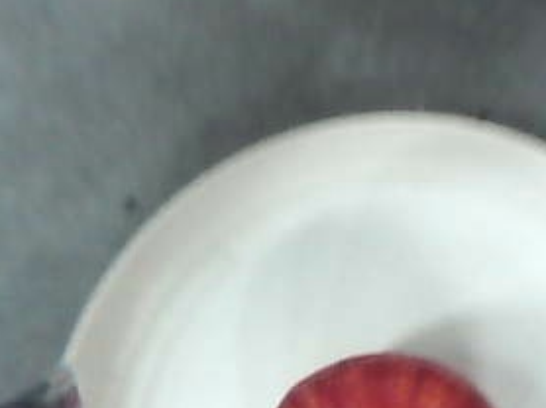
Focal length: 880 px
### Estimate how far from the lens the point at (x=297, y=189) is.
The point at (x=297, y=189) appears at a camera distance of 0.278 meters.

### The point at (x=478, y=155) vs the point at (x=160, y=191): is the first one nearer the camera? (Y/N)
Y

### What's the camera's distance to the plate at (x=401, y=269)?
The camera is separated from the plate at (x=401, y=269) by 0.277 meters.

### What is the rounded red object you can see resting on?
A white plate.

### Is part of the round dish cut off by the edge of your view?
Yes, part of the dish is out of frame.

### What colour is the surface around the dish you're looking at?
Grey.

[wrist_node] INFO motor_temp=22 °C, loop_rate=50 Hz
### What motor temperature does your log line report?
22 °C.

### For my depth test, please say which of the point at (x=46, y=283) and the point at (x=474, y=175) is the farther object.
Given the point at (x=46, y=283) and the point at (x=474, y=175), the farther one from the lens is the point at (x=46, y=283).

